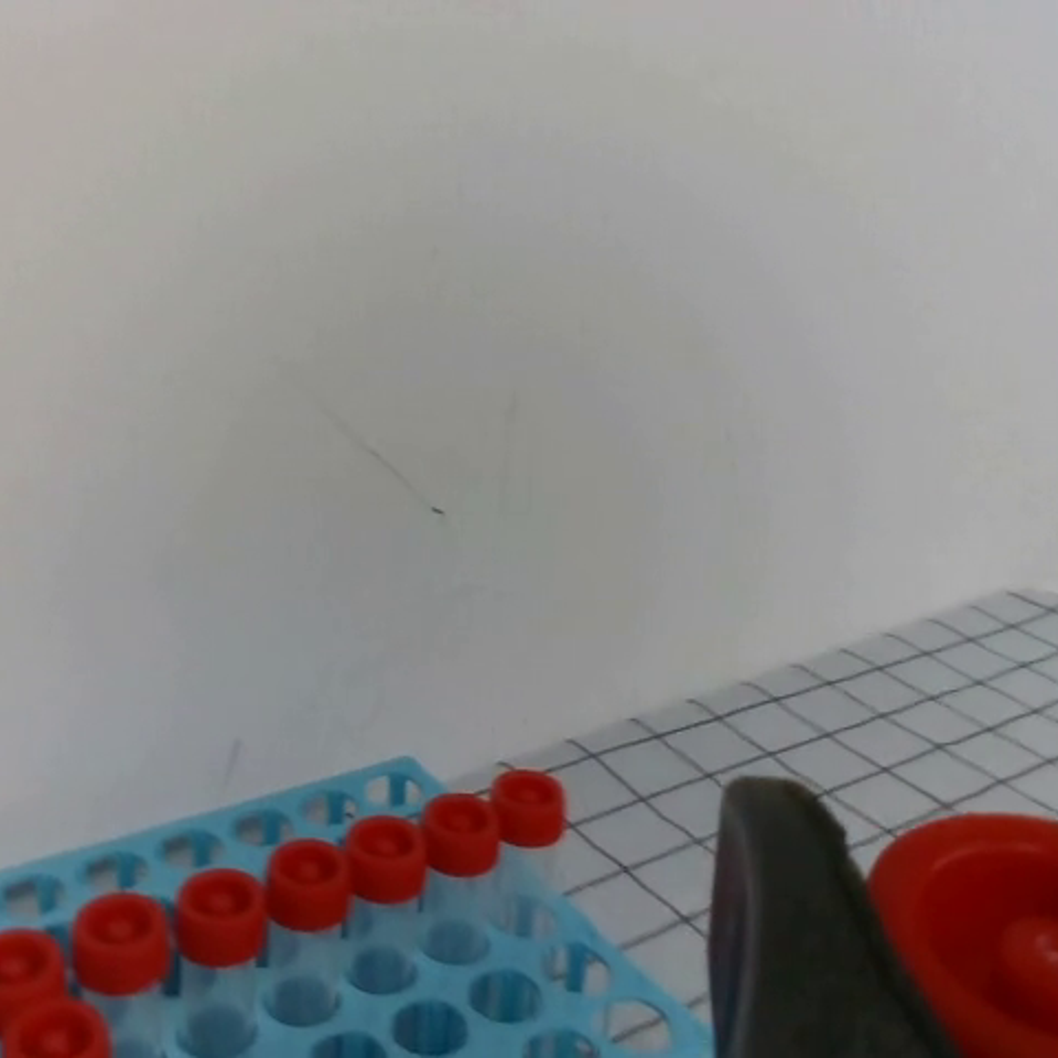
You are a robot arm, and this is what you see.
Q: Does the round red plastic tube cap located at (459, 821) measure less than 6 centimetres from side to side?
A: Yes.
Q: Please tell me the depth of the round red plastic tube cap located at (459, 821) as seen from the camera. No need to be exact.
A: Roughly 47 centimetres.
